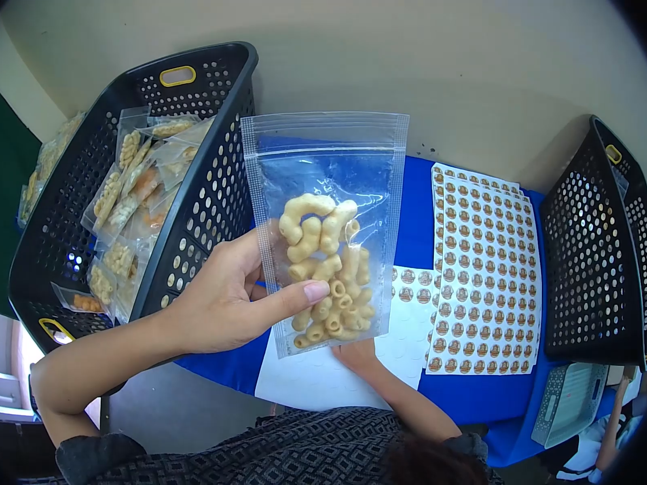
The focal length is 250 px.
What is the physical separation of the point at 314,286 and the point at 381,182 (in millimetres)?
77

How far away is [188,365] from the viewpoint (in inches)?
17.19

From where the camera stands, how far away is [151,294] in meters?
0.177

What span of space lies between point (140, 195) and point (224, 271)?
0.430 metres

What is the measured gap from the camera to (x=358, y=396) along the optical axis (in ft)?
1.341

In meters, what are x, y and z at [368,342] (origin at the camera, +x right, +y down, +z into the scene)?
(0.086, 0.187, 0.436)

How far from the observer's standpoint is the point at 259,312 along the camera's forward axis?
0.132 metres

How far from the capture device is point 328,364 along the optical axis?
43.6 centimetres

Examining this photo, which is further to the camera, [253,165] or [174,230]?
[174,230]

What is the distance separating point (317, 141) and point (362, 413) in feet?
1.333

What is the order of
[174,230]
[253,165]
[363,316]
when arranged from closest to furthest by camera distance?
[253,165], [363,316], [174,230]

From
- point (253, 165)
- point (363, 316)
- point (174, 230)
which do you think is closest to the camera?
point (253, 165)

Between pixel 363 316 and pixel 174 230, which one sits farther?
pixel 174 230

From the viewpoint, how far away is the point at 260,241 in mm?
146

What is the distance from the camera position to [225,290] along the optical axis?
0.132 m

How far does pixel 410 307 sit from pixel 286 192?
1.377ft

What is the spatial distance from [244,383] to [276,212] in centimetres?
43.3

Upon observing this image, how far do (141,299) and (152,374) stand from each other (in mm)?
1401

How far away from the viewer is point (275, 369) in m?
0.434

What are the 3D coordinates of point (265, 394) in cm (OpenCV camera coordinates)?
(-11.0, 30.3, 41.5)

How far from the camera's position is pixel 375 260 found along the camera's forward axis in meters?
0.171

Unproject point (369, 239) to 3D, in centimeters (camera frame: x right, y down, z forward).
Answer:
(3.1, -0.2, 16.4)
